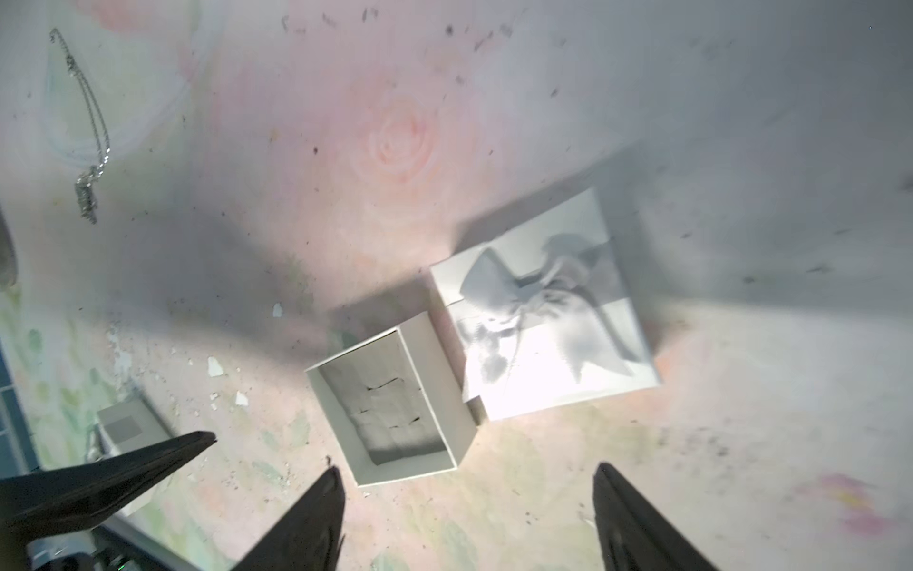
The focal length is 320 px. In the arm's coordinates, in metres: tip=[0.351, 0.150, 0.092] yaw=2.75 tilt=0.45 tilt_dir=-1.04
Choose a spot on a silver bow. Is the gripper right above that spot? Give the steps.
Silver bow: pixel (515, 306)
Spot straight below the gripper: (507, 393)
Offset right in the image ≈ 0.003 m
Offset up in the image ≈ 0.038 m
Image right, in the arm's axes = (cos(yaw), sin(yaw)) = (cos(2.75), sin(2.75)) = (-0.924, 0.382)
Image up, in the arm's axes = (-sin(yaw), cos(yaw)) = (-0.382, -0.924)
Move = offset right · image right + offset up · image up = 0.003 · (-0.924, 0.382) + 0.038 · (-0.382, -0.924) = (-0.017, -0.034) m
New position = tip + move = (0.351, 0.150) + (-0.017, -0.034) = (0.334, 0.116) m
Distance to move = √((-0.017)² + (-0.034)²) = 0.038 m
Lined up (within 0.02 m)? 0.038 ≥ 0.02, so no
